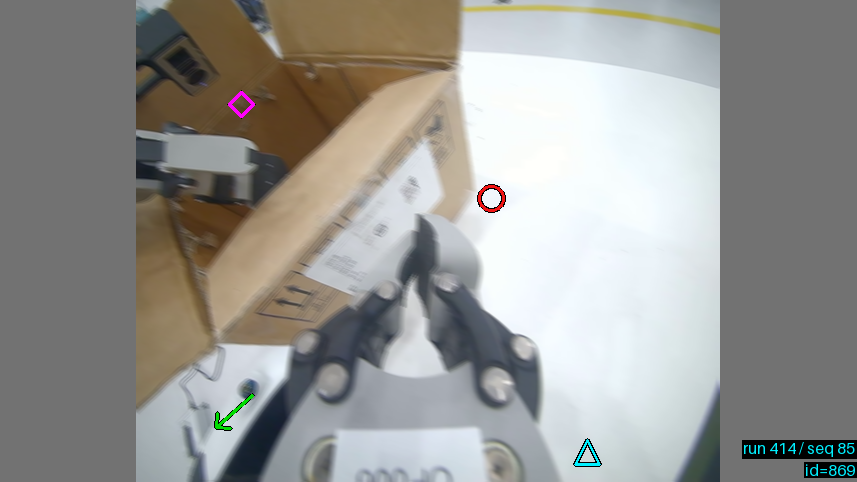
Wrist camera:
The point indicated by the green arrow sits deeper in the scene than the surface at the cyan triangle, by 15.7 inches.
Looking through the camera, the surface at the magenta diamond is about 10.2 inches away.
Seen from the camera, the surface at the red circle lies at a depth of 10.9 inches.
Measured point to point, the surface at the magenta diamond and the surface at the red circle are 13.2 inches apart.
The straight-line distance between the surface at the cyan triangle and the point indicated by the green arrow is 35.0 inches.
